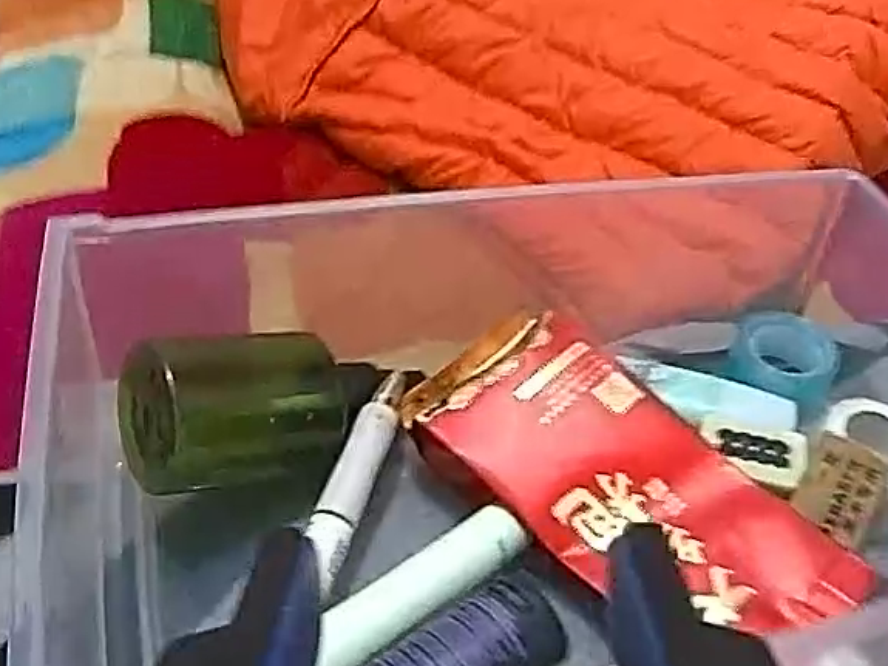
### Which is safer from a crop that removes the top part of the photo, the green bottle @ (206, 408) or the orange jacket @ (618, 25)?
The green bottle.

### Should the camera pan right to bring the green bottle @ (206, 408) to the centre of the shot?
No.

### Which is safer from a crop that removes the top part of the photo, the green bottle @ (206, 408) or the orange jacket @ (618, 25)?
The green bottle.

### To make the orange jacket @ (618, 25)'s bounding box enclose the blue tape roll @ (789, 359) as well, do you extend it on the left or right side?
Right.

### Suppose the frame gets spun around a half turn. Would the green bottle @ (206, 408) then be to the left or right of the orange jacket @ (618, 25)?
Right.

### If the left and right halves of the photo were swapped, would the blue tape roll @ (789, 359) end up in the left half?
Yes.

